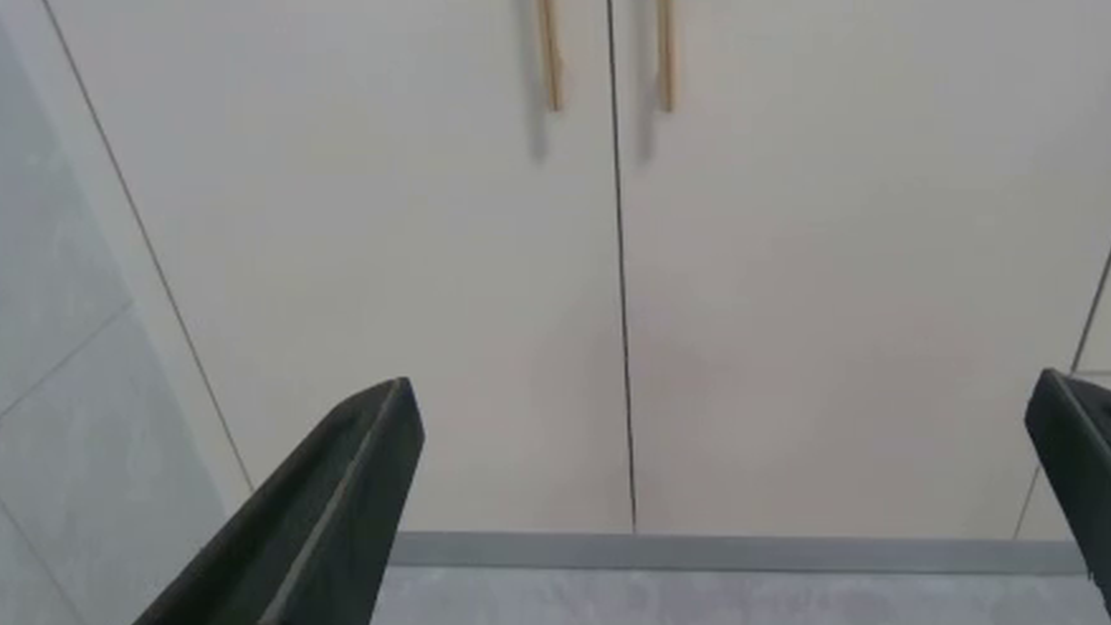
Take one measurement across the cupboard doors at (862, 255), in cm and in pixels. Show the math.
True span ~ 41.7 cm
Edges: (623, 255), (1104, 255)
Span in the image = 1104 - 623 = 481 px
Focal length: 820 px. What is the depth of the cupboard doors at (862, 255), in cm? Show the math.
Distance = focal length * true span / span in the image = 820 * 41.7 / 481 = 71.1 cm
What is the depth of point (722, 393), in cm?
80.1
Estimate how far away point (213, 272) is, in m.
0.707
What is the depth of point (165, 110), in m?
0.621
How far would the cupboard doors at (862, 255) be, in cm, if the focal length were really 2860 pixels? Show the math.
Distance = focal length * true span / span in the image = 2860 * 41.7 / 481 = 247.9 cm
